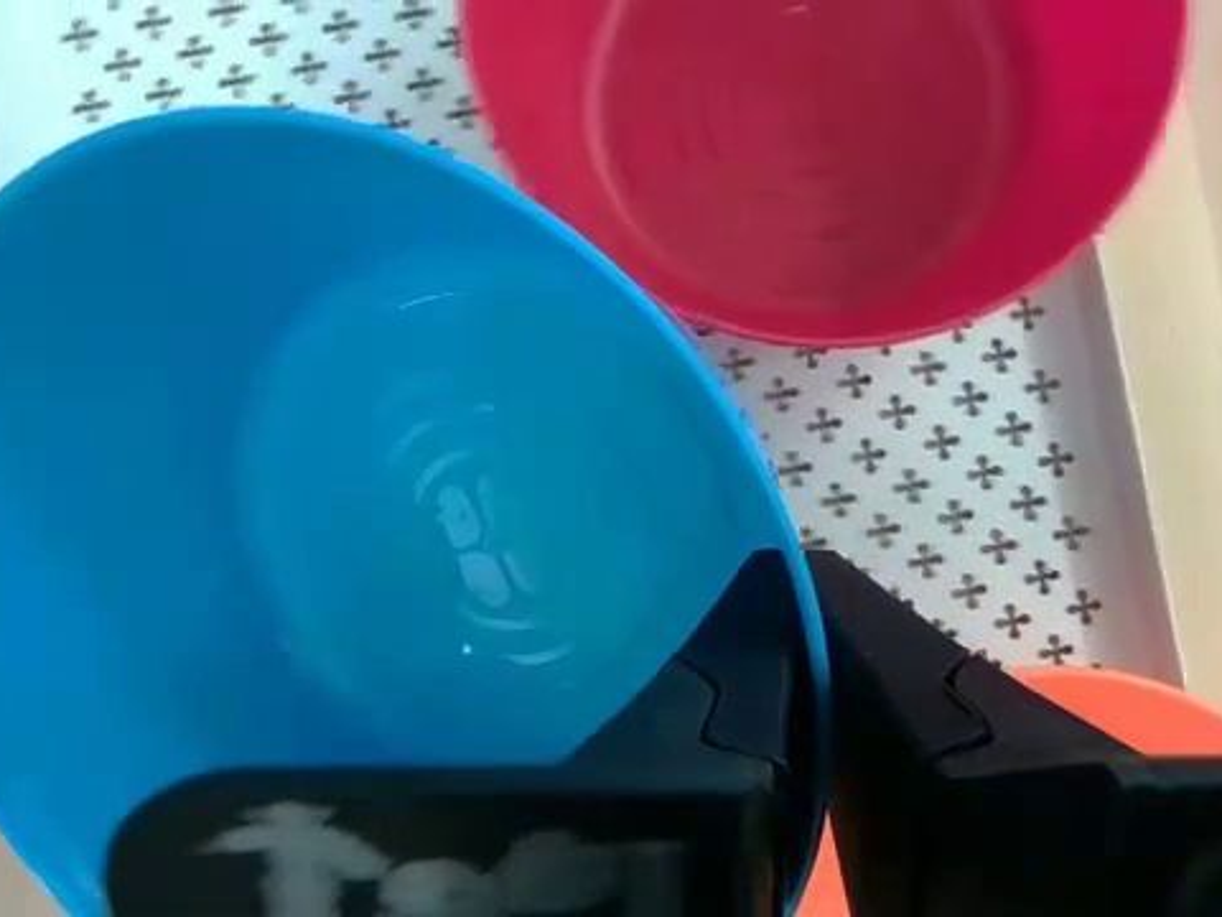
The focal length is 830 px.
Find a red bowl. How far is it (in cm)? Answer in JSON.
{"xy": [836, 164], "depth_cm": 17.8}
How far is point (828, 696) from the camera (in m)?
0.08
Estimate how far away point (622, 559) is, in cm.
13.3
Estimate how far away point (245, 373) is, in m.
0.13
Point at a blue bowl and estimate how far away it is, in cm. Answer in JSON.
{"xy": [350, 497], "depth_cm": 13.6}
